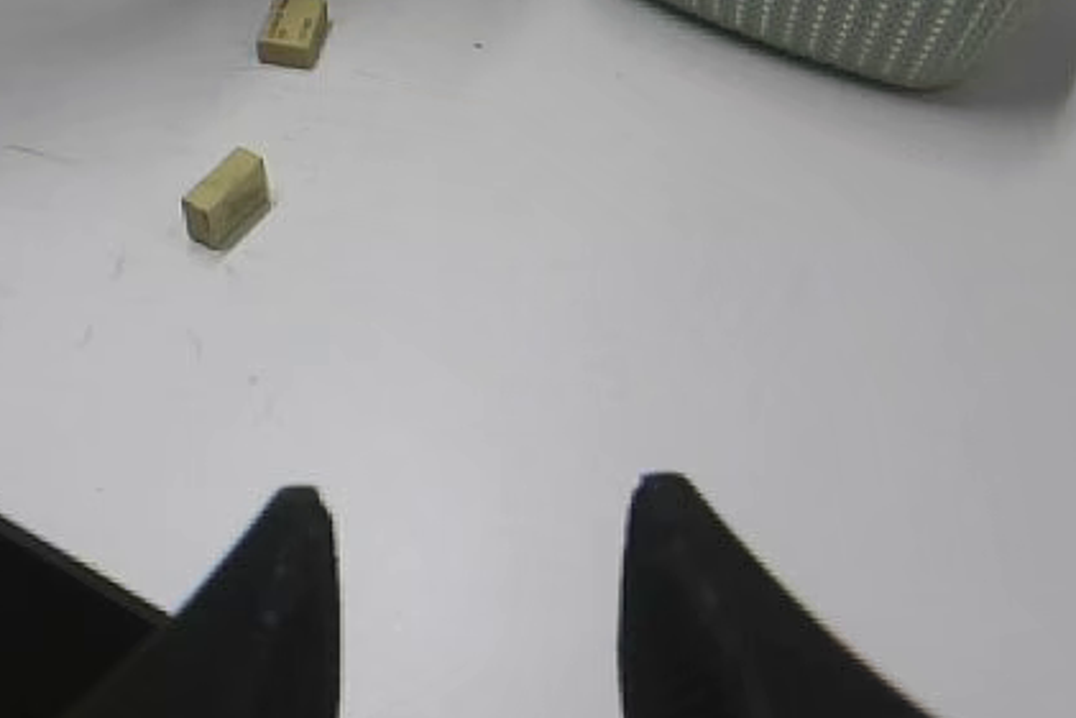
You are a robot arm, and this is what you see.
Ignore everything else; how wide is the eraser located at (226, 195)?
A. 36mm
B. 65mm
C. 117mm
A.
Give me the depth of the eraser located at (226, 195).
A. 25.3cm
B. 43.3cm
B.
